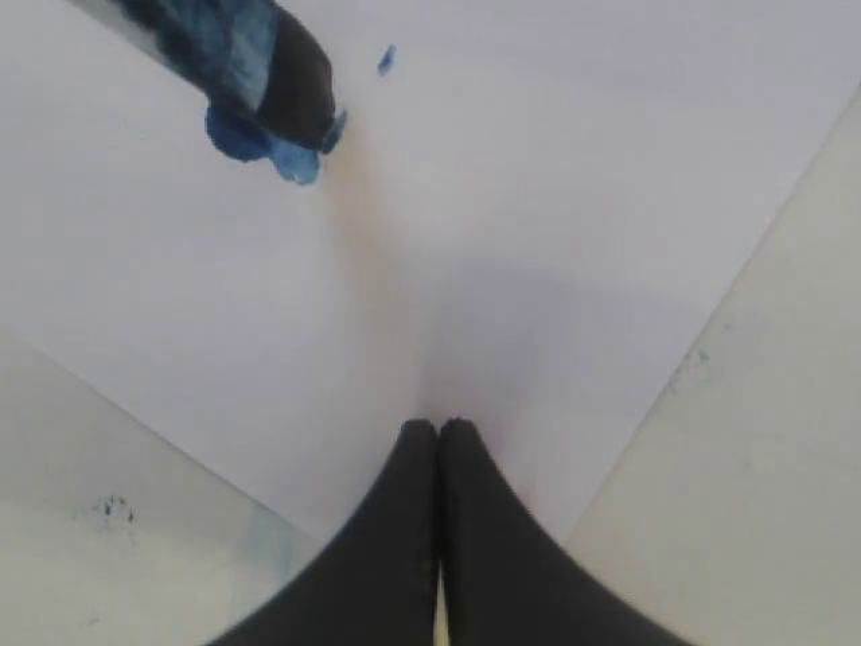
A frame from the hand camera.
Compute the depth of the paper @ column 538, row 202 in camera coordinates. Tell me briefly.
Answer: Approximately 13.6cm.
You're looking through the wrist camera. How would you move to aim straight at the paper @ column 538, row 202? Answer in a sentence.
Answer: Shift it 2.1cm right and 4.1cm up.
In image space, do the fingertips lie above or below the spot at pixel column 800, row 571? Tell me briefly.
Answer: The fingertips appear above the spot at pixel column 800, row 571 in the 2D image.
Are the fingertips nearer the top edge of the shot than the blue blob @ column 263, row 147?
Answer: No.
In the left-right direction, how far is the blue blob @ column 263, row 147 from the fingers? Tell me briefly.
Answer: Maybe 3.4cm left.
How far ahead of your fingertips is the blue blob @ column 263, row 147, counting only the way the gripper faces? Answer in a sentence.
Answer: That'd be 3.2cm.
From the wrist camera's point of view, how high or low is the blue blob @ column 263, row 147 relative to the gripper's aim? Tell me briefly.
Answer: Should be 5.3cm up.
